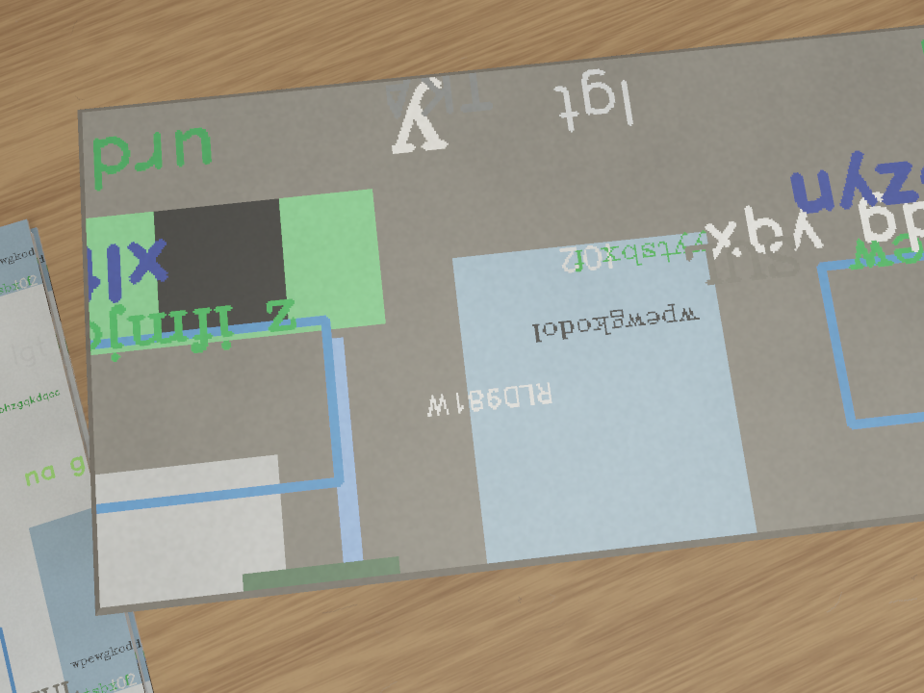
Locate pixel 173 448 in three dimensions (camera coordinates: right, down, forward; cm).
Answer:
(-3.2, 1.1, 11.3)

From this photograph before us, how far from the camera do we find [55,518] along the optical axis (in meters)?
0.315

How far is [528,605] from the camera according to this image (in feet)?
1.046

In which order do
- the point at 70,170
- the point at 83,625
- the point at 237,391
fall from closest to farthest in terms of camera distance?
the point at 237,391
the point at 83,625
the point at 70,170

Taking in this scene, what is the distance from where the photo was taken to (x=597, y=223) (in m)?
0.119

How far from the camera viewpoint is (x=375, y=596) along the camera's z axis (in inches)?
12.57

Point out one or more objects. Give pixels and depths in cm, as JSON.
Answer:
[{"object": "box", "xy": [503, 317], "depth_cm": 11.7}]

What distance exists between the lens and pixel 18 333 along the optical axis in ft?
1.073

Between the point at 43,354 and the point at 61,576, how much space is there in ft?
0.226

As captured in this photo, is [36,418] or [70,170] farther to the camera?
[70,170]

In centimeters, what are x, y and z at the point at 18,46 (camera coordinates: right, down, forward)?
(-15.3, -10.4, 35.8)

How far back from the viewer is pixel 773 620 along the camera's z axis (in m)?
0.318

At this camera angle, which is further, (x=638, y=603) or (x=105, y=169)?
(x=638, y=603)

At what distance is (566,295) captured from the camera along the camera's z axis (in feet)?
0.385

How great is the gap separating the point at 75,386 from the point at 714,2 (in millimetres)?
252

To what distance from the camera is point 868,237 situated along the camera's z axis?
0.390 feet

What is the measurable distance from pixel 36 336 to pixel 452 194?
24.7 cm

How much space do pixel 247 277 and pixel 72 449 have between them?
227 millimetres
